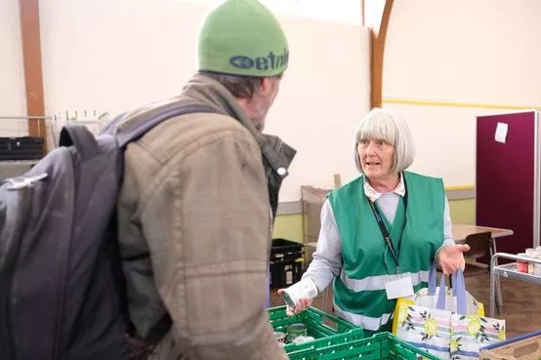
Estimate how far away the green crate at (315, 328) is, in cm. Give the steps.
Opposite edges: (282, 345), (364, 332)
Actual size: about 24.6 cm
Size in the image = sqrt((364 - 282)^2 + (345 - 332)^2) = 83 px
Focal length: about 520 px
Distance from the camera = focal length * actual size / size in the image = 520 * 24.6 / 83 = 154.1 cm
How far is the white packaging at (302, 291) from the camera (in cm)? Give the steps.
Opposite edges: (284, 301), (316, 284)
Actual size: about 10.8 cm
Size in the image = sqrt((316 - 284)^2 + (301 - 284)^2) = 36 px
Distance from the camera = focal length * actual size / size in the image = 520 * 10.8 / 36 = 156.0 cm
